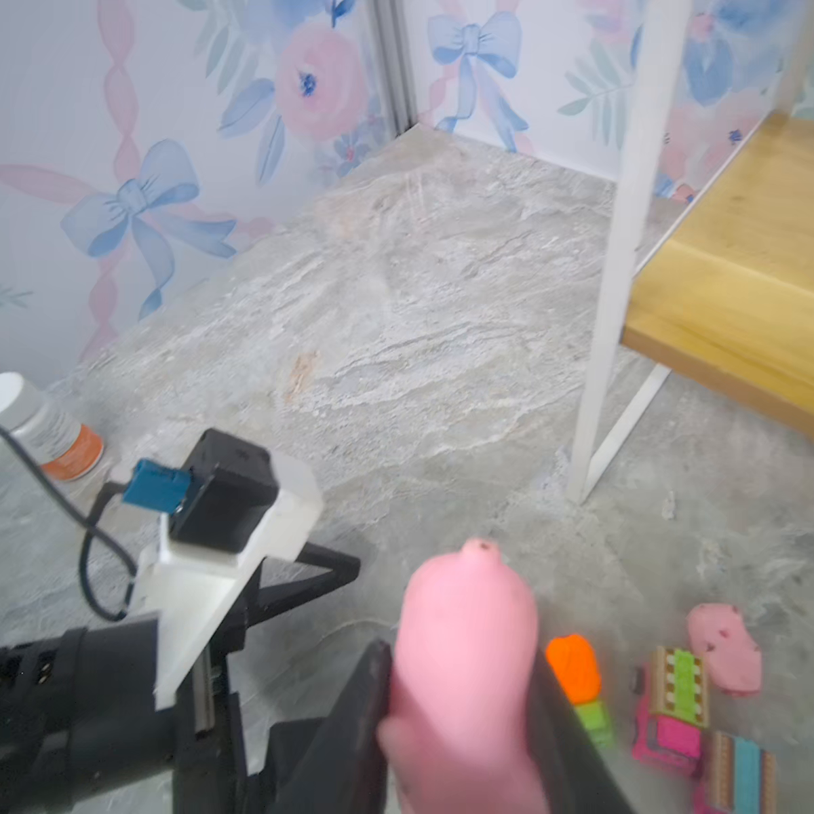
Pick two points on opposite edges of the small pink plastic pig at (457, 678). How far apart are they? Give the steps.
Real span ≈ 2.4 cm
Edges: (392, 682), (529, 675)
Span in pixels = sqrt((529 - 392)^2 + (682 - 675)^2) = 137 px
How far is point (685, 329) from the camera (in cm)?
18.6
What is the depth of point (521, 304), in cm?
43.8
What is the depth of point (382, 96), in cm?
66.8
